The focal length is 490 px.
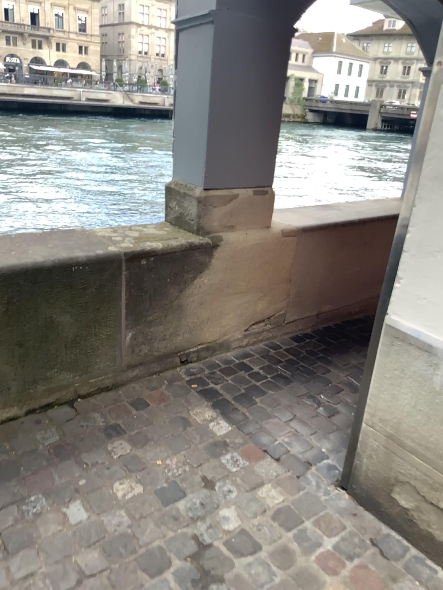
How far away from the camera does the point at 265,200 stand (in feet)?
8.61

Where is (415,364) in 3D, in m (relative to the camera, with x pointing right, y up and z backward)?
(0.58, -0.23, -1.46)

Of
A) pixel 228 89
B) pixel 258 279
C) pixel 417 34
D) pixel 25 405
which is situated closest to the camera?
pixel 25 405

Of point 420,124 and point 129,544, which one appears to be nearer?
point 420,124

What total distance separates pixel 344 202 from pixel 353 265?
0.47 m

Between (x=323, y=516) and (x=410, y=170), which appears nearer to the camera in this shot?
(x=410, y=170)

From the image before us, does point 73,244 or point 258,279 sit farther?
point 258,279

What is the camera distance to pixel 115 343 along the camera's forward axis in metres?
2.28

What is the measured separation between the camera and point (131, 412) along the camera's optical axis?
215 centimetres

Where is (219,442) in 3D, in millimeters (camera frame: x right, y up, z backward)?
(-6, -635, -2008)

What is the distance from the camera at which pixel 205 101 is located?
2279 millimetres

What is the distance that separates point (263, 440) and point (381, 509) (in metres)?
0.53

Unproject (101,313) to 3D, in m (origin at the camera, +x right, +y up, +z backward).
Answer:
(-0.53, -0.11, -2.18)

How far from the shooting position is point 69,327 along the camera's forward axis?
2.09 meters

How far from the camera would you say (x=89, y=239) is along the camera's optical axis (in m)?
2.20

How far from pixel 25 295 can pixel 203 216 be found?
36.5 inches

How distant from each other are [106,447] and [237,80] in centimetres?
173

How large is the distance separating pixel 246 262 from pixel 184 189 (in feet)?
1.68

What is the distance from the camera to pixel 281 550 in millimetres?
1557

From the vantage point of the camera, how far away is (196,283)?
8.04 ft

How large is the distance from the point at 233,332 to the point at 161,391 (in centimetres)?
59

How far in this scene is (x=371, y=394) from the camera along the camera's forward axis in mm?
1645

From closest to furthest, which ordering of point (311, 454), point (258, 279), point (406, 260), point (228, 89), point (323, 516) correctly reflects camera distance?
1. point (406, 260)
2. point (323, 516)
3. point (311, 454)
4. point (228, 89)
5. point (258, 279)
